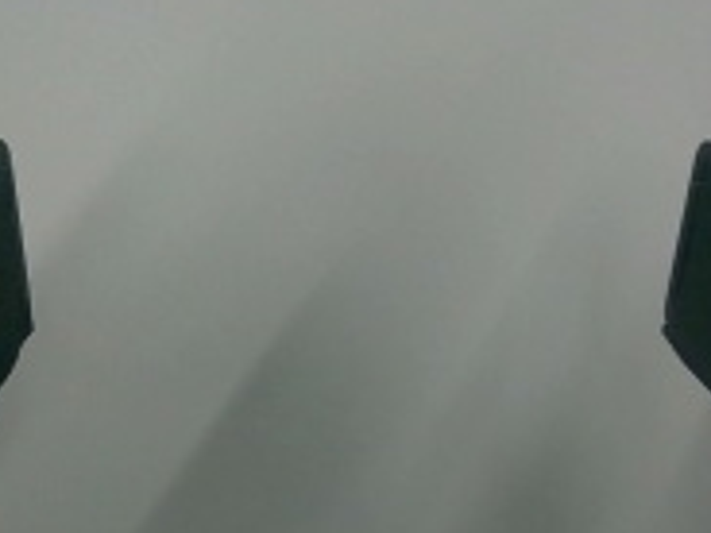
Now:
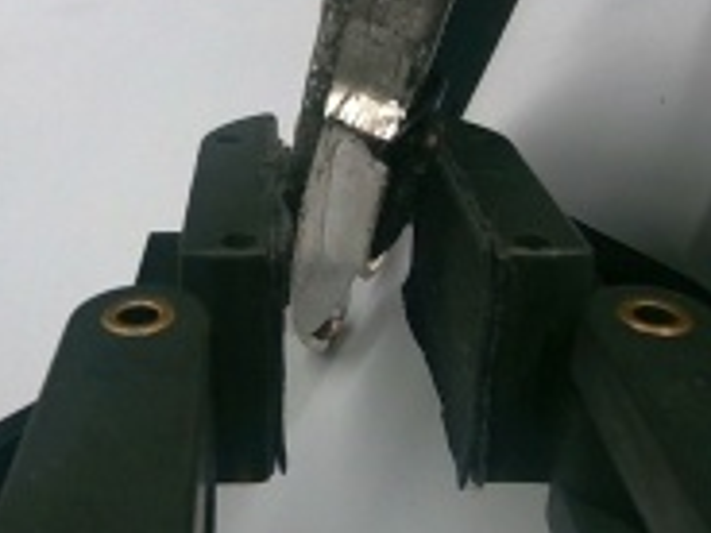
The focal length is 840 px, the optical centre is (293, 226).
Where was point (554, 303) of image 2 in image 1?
on the gripper
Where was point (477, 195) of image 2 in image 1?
on the gripper
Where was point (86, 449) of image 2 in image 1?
on the gripper
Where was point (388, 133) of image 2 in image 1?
out of view
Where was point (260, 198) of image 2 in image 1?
on the gripper
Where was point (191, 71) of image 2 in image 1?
out of view
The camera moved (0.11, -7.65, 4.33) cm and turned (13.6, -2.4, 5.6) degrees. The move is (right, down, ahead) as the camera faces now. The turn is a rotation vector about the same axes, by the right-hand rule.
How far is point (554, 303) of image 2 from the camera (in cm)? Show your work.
Same point in image 1: it moves with the camera, so can't triangulate
Depth by eye ≈ 8.2 cm
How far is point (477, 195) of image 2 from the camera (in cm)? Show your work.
Same point in image 1: it moves with the camera, so can't triangulate
Depth by eye ≈ 9.1 cm
